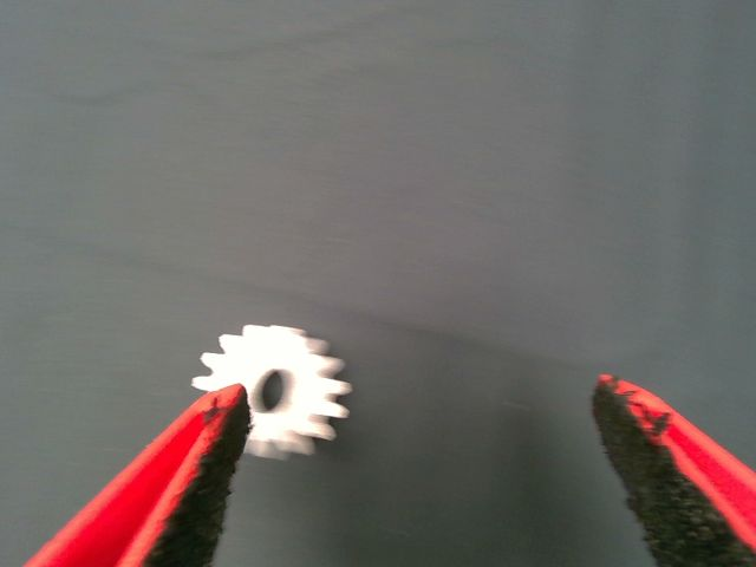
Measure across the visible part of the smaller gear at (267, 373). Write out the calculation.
Real span ≈ 4.3 cm
Opposite edges: (237, 335), (318, 438)
Apparent span = √((318 − 237)² + (438 − 335)²) = 131 px
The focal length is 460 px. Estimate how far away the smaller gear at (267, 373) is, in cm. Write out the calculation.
Distance = focal length × real span / apparent span = 460 × 4.3 / 131 = 15.1 cm
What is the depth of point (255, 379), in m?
0.15
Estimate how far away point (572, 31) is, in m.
0.19
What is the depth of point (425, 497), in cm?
16.6
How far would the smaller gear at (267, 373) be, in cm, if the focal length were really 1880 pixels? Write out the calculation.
Distance = focal length × real span / apparent span = 1880 × 4.3 / 131 = 61.7 cm
